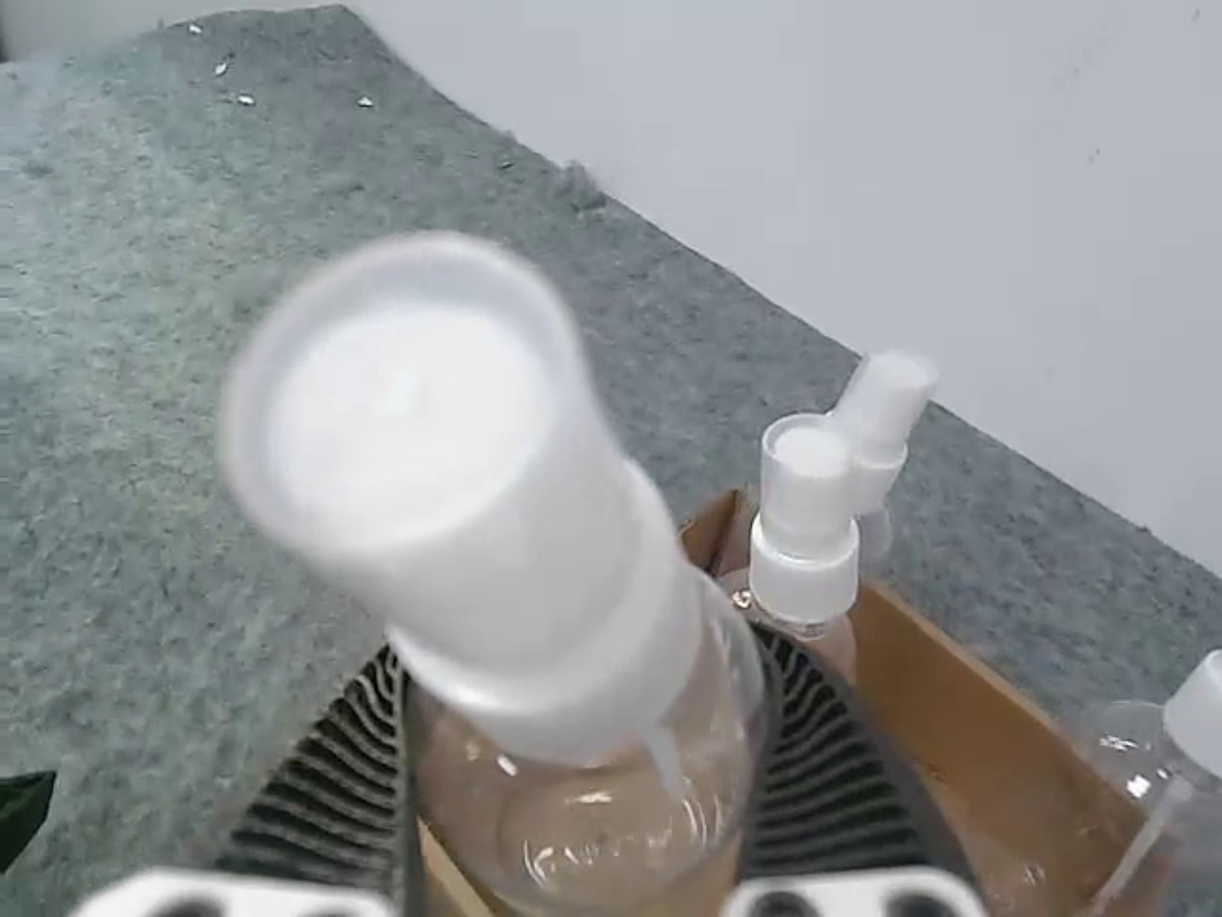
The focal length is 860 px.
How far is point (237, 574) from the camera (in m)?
0.332
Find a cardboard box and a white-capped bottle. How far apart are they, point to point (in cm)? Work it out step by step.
Cardboard box: at (1045, 830), depth ≈ 28.1 cm
White-capped bottle: at (795, 587), depth ≈ 20.1 cm
Gap in the image plane ≈ 13.3 cm
Depth gap = 28.1 − 20.1 = 8.0 cm
Straight-line distance = √(gap in the image plane² + depth gap²) = √(13.3² + 8.0²) = 15.5 cm
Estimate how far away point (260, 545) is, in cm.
34.3
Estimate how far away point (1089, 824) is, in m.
0.264
